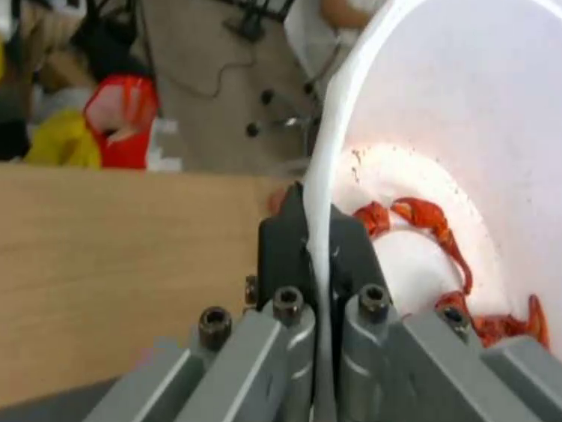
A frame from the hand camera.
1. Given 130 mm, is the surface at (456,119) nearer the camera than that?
no
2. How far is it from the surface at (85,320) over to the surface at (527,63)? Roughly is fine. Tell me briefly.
About 485 mm apart.
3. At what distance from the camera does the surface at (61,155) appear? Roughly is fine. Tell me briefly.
The depth is 1122 mm.
